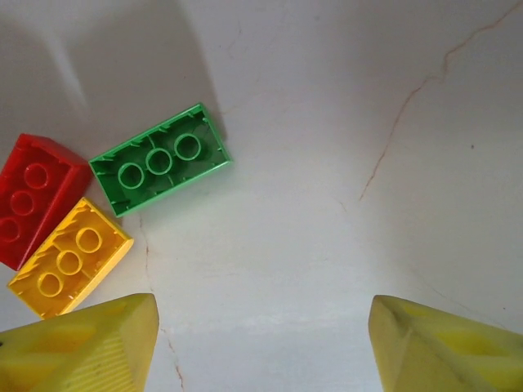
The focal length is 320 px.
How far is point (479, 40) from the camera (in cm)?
16.5
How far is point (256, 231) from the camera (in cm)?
17.8
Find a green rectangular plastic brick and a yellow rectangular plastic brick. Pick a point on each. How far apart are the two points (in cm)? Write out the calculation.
Green rectangular plastic brick: pixel (181, 150), depth ≈ 15.8 cm
Yellow rectangular plastic brick: pixel (84, 248), depth ≈ 16.1 cm
Offset across the image ≈ 7.0 cm
Depth offset = 16.1 − 15.8 = 0.3 cm
Distance = √(offset across the image² + depth offset²) = √(7.0² + 0.3²) = 7.0 cm
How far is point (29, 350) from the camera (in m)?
0.063
